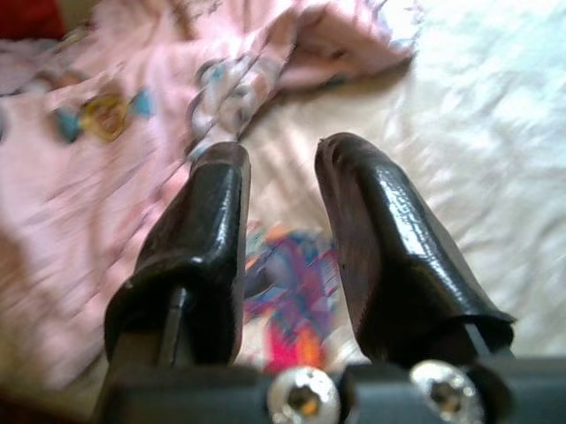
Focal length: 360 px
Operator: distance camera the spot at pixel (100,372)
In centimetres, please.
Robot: 38 cm.
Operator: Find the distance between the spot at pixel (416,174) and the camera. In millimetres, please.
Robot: 501 mm.
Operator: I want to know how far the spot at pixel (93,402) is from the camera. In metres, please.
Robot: 0.39 m.
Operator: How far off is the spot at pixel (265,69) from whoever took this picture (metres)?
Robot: 0.54 m.
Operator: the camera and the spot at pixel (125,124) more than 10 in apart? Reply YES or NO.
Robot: YES.
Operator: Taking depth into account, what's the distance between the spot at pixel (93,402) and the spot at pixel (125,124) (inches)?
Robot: 13 in.
